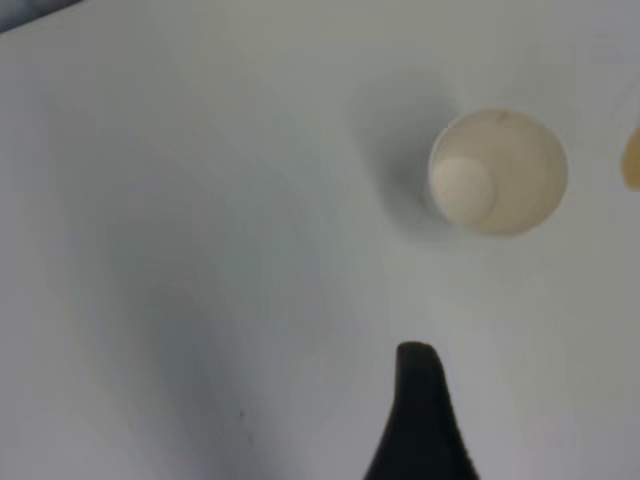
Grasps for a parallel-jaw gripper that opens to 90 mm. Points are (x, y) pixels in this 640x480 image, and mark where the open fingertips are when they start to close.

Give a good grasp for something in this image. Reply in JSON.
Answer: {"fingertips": [[489, 206], [555, 241]]}

